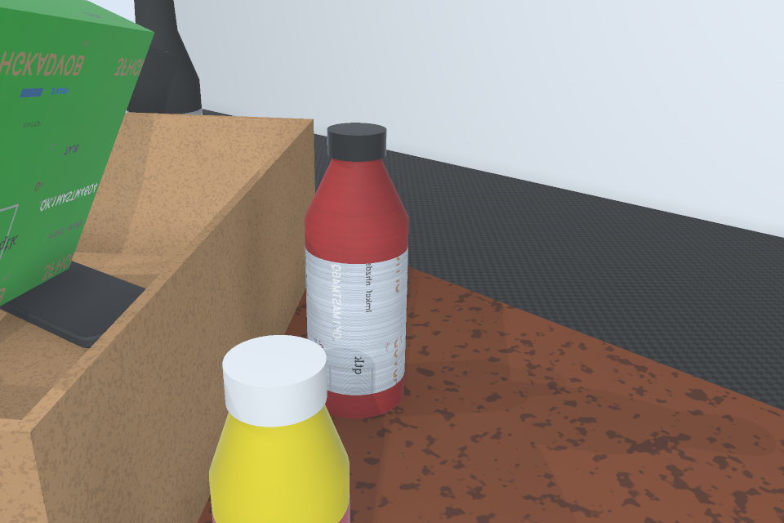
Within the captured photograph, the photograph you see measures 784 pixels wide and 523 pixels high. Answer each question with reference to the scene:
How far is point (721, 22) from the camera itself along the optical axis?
304.2 centimetres

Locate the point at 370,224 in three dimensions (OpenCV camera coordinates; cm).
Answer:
(-1.1, -1.8, 36.3)

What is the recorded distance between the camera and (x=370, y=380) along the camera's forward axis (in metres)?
0.40

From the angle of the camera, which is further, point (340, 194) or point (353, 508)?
point (340, 194)

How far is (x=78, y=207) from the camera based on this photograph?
1.708 feet

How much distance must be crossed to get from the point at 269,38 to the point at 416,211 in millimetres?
2111

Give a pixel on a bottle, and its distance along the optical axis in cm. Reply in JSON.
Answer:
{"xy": [358, 274], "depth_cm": 36.9}

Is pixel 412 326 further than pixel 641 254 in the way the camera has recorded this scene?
No

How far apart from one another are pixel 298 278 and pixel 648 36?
3139 millimetres

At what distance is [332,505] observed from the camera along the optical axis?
21.8 cm

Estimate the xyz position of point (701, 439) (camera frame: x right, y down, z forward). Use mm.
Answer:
(165, 95, 391)

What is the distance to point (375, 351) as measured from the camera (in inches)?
15.31

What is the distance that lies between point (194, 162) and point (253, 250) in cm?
20.2

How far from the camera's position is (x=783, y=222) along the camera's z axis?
3107 millimetres

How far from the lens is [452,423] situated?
40.0 centimetres

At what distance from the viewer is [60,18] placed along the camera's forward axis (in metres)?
0.38

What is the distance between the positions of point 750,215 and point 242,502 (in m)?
3.39

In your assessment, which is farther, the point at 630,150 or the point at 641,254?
the point at 630,150
